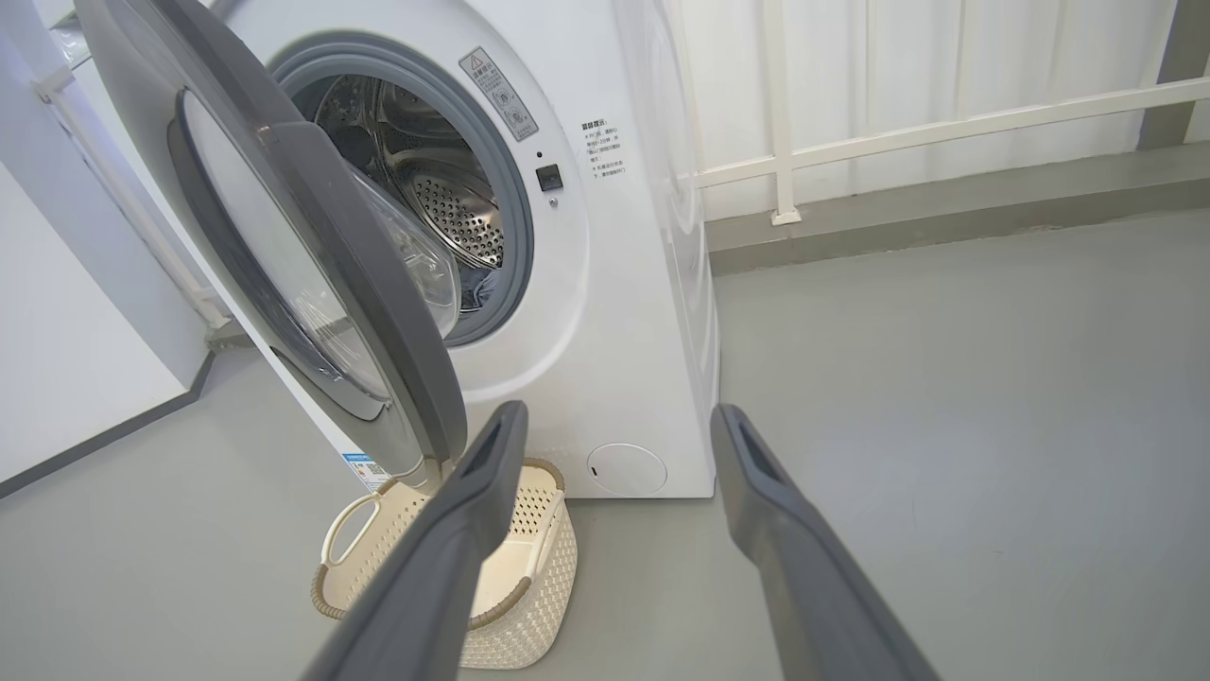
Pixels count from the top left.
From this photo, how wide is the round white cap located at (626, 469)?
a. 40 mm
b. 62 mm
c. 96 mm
c. 96 mm

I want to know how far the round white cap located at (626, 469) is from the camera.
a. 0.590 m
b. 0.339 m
a. 0.590 m

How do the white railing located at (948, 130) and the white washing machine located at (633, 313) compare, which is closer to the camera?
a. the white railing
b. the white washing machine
b. the white washing machine

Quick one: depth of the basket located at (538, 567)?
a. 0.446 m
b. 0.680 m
a. 0.446 m

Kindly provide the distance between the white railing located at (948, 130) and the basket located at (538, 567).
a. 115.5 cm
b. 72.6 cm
a. 115.5 cm

